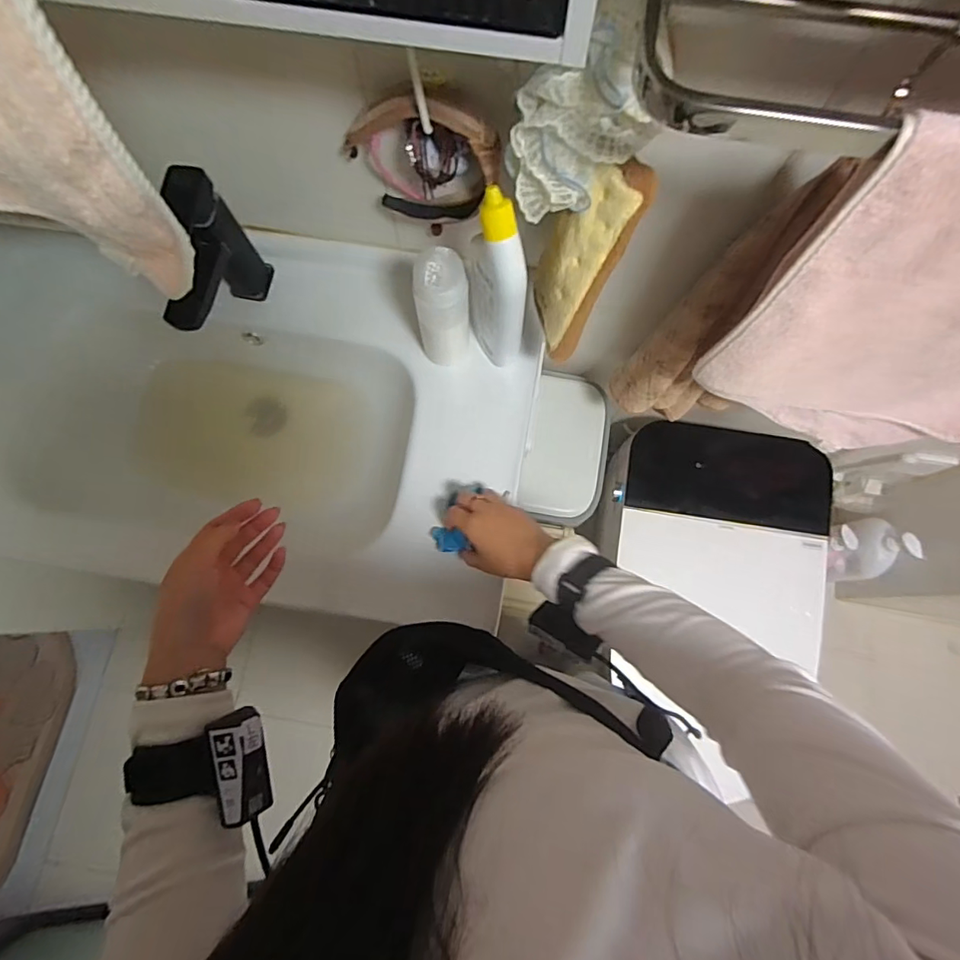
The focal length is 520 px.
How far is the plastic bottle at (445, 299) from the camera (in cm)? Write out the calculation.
Endpoints: (437, 246), (444, 366)
Real size ≈ 13.9 cm
Size in pixels = √((444 − 437)² + (366 − 246)²) = 120 px
Distance from the camera = focal length × real size / size in pixels = 520 × 13.9 / 120 = 60.2 cm
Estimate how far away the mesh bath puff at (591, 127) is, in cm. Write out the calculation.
Endpoints: (640, 20), (504, 163)
Real size ≈ 15.5 cm
Size in pixels = √((640 − 504)² + (163 − 20)²) = 197 px
Distance from the camera = focal length × real size / size in pixels = 520 × 15.5 / 197 = 40.9 cm
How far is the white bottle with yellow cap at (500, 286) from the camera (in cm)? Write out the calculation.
Endpoints: (488, 186), (505, 365)
Real size ≈ 19.5 cm
Size in pixels = √((505 − 488)² + (365 − 186)²) = 180 px
Distance from the camera = focal length × real size / size in pixels = 520 × 19.5 / 180 = 56.3 cm
